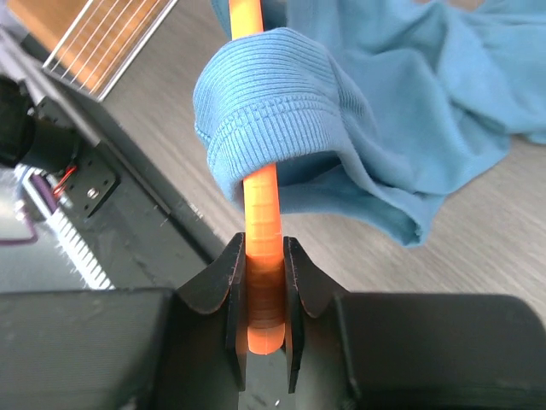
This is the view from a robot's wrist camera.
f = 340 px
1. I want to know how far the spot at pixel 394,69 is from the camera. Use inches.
The depth is 11.1 in.
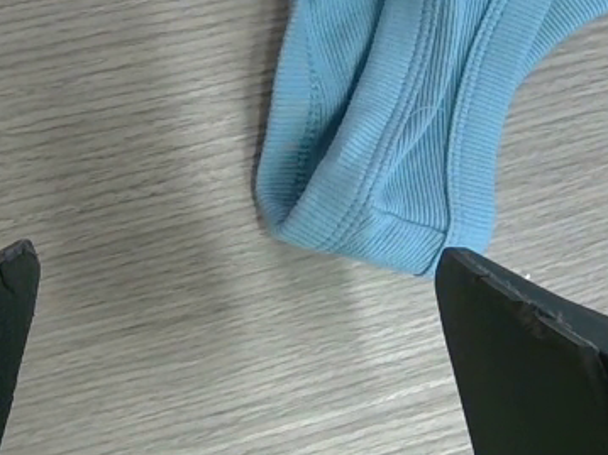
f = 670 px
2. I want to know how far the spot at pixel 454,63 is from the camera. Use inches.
The depth is 8.3 in.
